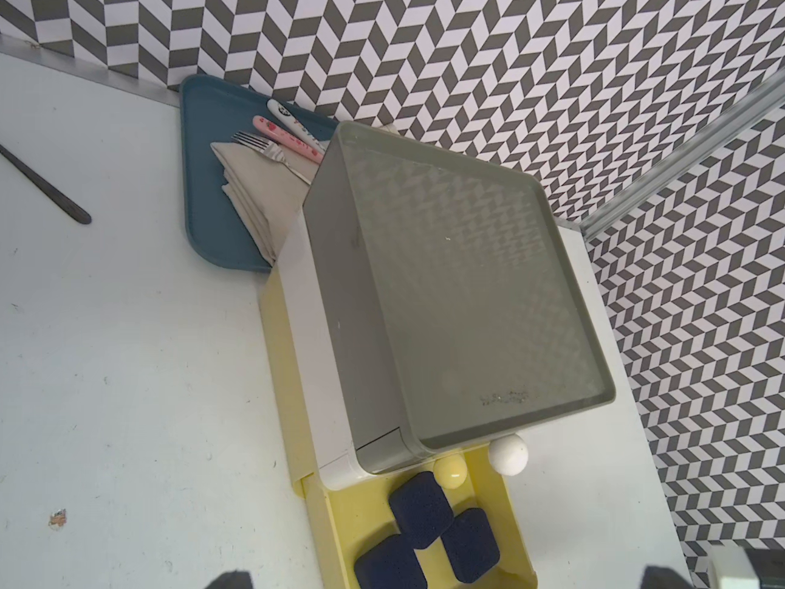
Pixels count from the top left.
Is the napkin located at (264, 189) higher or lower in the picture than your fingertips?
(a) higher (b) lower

a

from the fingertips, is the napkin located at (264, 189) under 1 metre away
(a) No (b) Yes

b

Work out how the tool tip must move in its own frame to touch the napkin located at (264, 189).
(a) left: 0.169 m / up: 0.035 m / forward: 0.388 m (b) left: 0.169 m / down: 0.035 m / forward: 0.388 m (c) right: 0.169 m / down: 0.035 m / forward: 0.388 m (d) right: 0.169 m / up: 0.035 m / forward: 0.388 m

a

